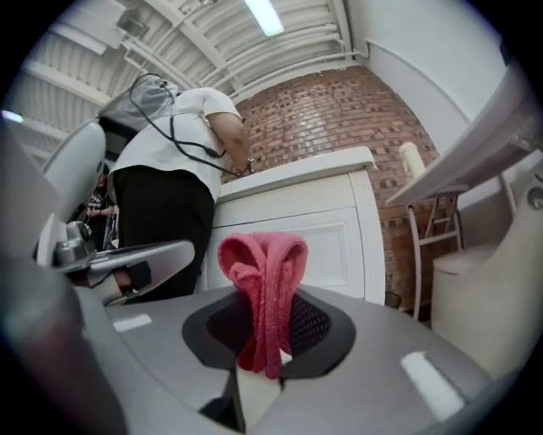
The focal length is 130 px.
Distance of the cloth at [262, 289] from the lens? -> 8.0 centimetres
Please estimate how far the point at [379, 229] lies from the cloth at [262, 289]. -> 31.4 centimetres
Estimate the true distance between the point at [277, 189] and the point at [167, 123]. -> 35.9 centimetres
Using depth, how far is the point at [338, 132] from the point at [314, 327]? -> 114.8 centimetres
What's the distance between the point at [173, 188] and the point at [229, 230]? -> 22.7 centimetres
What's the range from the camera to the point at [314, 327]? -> 6.1 centimetres
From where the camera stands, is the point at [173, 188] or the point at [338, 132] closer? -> The point at [173, 188]
